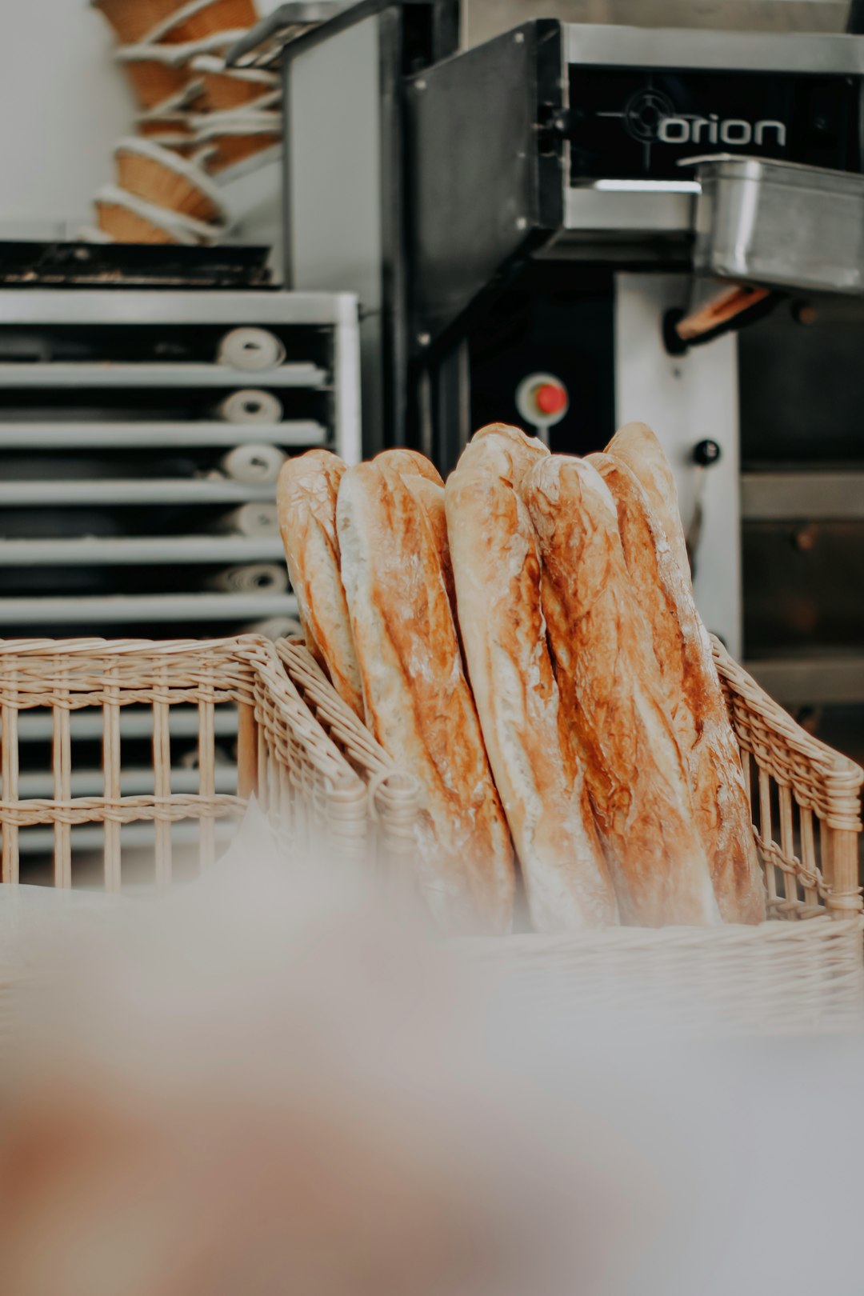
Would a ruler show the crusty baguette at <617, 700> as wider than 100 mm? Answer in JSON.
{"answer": false}

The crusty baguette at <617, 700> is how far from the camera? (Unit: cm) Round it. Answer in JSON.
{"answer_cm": 139}

